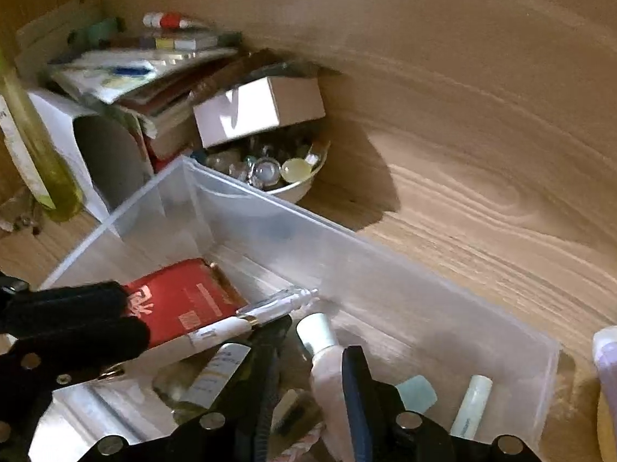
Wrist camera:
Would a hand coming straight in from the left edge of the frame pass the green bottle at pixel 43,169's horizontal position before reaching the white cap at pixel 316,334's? Yes
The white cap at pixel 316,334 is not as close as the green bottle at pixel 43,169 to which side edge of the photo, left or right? Left
